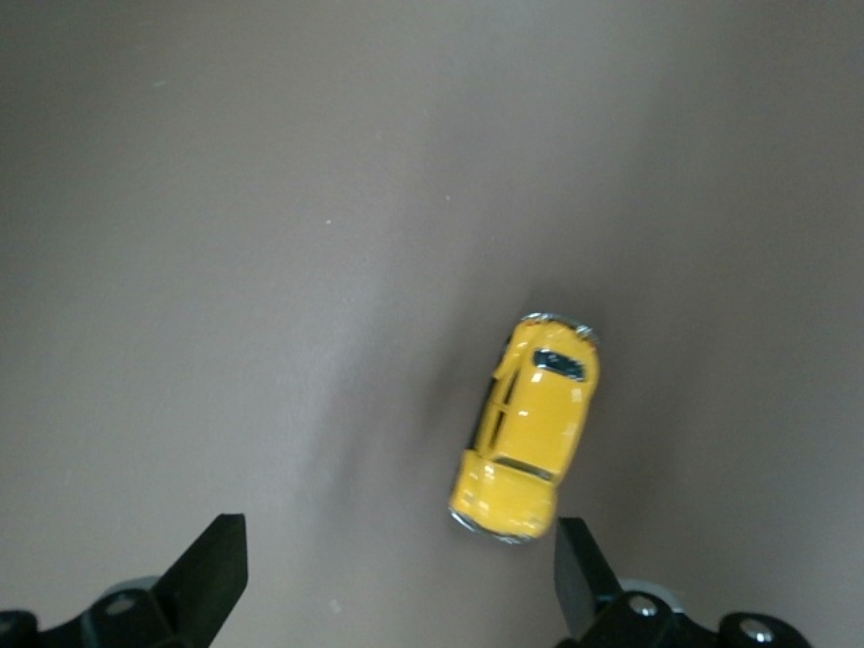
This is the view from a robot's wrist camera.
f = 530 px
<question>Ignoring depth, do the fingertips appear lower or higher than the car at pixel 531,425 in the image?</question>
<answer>lower</answer>
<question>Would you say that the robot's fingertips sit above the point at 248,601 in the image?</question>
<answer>yes</answer>
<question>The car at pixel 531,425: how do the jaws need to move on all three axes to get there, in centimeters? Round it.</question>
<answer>5 cm right, 1 cm up, 7 cm forward</answer>
